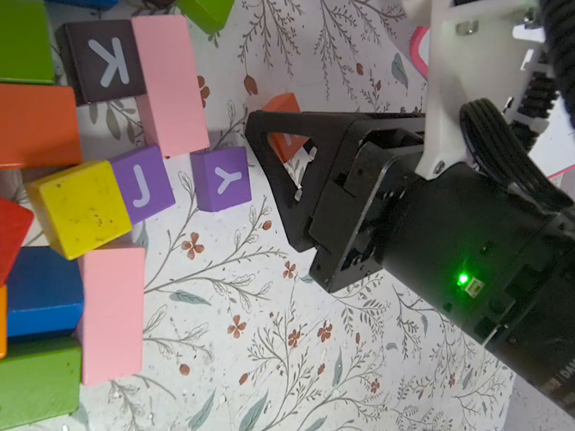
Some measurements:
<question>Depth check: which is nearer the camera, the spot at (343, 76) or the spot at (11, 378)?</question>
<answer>The spot at (11, 378)</answer>
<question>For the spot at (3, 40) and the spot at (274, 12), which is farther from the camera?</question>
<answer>The spot at (274, 12)</answer>
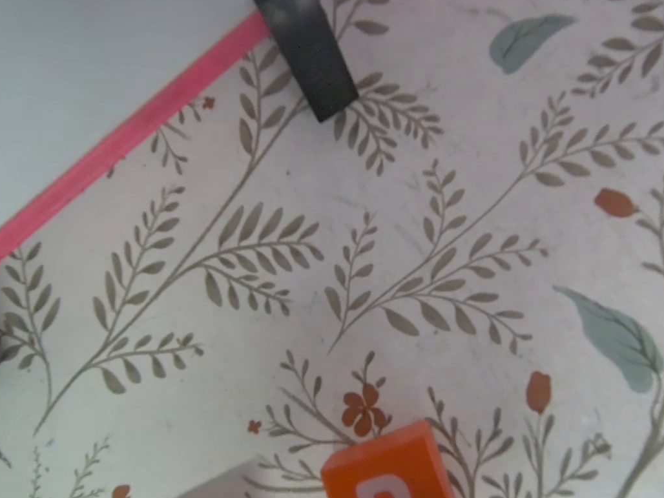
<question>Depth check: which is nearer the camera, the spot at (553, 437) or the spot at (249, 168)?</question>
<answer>The spot at (553, 437)</answer>
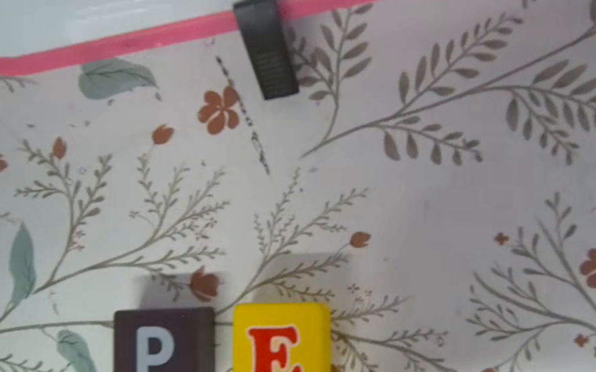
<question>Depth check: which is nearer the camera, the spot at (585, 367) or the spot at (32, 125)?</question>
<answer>The spot at (585, 367)</answer>
